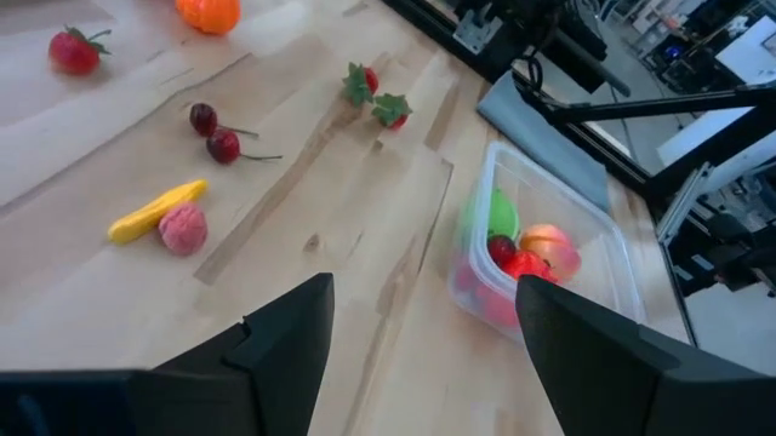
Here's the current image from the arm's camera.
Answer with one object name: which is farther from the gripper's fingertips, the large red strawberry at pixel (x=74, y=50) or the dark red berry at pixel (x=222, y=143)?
The large red strawberry
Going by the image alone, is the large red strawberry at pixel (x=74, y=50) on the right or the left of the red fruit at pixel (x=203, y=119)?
Left
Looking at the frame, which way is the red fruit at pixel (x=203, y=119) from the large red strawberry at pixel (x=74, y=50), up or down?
Down
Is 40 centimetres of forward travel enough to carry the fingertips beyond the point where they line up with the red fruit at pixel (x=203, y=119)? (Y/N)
Y
